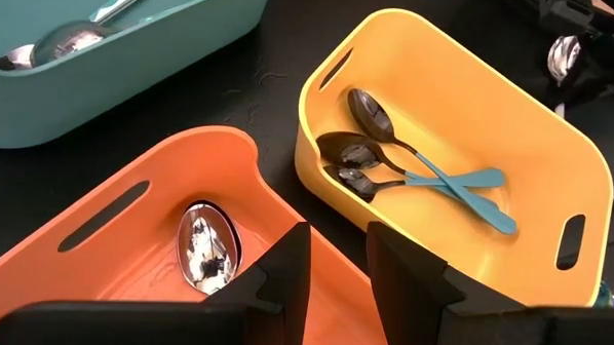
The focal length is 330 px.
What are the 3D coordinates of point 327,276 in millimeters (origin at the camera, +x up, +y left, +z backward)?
(-66, -13, -208)

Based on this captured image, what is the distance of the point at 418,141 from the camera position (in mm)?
295

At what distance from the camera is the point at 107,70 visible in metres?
0.19

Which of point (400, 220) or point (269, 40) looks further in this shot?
point (269, 40)

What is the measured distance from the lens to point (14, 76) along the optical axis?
0.493 feet

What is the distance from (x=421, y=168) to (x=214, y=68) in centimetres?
19.4

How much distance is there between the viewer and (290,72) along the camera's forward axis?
11.66 inches

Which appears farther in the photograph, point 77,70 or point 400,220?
point 400,220

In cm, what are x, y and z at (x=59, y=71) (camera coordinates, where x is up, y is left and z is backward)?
(5.0, 12.4, -16.4)

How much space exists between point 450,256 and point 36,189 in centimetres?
29.3

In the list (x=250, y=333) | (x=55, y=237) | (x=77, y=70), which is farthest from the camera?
(x=77, y=70)

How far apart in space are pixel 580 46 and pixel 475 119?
0.16m

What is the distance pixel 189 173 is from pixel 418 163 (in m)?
0.19

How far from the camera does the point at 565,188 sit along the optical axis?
24.9 cm

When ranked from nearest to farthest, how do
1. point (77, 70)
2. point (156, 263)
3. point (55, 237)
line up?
point (55, 237), point (77, 70), point (156, 263)

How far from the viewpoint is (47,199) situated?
20.8cm

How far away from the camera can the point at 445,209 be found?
274mm

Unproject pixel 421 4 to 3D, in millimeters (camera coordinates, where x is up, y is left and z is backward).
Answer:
(194, -132, -383)

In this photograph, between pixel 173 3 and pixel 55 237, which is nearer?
pixel 55 237

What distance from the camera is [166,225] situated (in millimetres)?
203

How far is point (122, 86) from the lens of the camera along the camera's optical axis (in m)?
0.21

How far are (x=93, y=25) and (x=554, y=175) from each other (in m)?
0.38

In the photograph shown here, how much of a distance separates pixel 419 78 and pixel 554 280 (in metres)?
0.17
